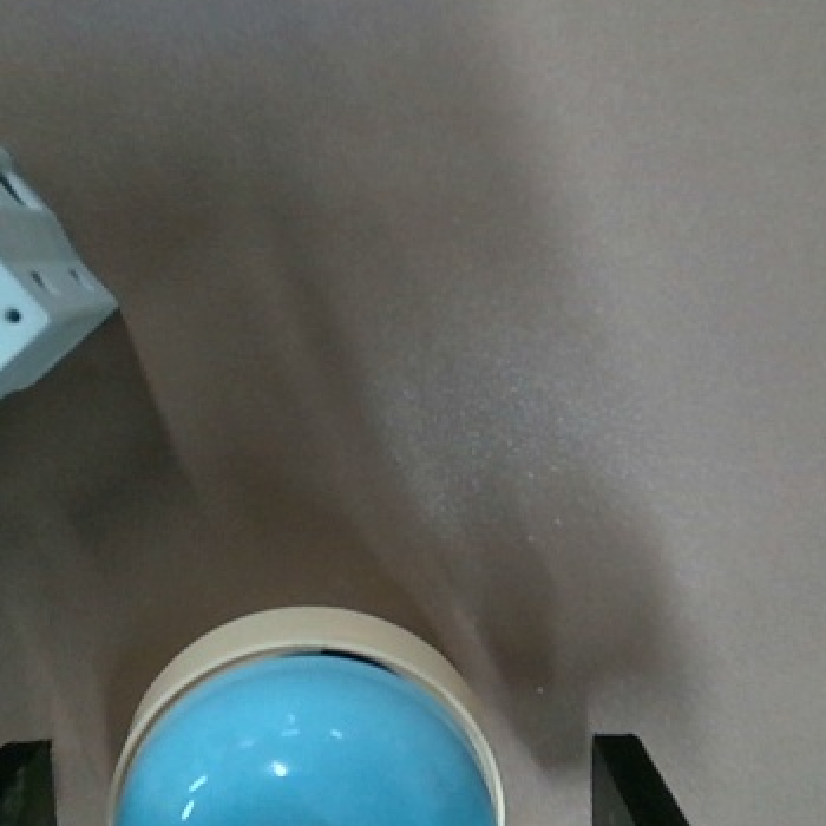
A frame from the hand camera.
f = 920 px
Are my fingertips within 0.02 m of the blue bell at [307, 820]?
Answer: No
